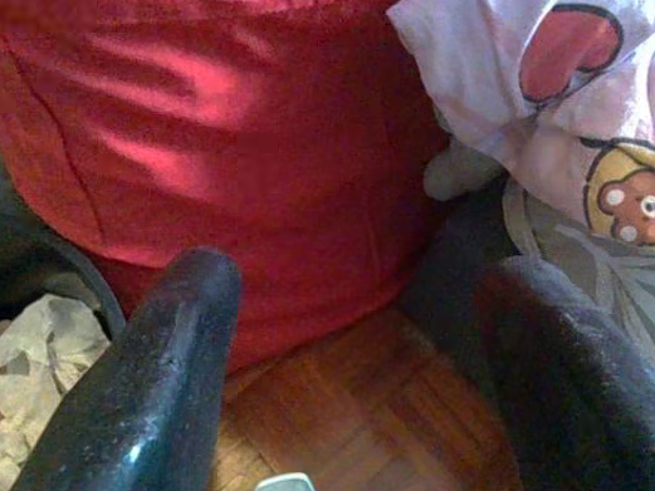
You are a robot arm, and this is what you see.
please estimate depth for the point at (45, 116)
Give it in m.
~0.267 m.

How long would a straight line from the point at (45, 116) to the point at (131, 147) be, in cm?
~4.7 cm.

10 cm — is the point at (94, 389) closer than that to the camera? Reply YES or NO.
YES.

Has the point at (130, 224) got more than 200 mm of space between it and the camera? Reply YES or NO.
YES.

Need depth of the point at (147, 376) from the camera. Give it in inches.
~2.4 in.

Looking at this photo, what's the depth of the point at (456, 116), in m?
~0.356 m.

